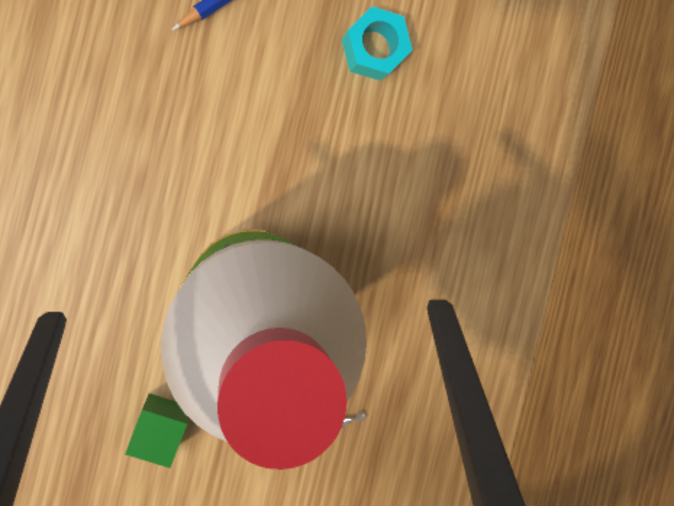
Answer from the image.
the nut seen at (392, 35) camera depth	288 millimeters.
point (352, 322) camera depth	170 millimeters.
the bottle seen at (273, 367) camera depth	121 millimeters.
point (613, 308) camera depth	1051 millimeters.
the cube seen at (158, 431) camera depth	266 millimeters.
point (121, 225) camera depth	276 millimeters.
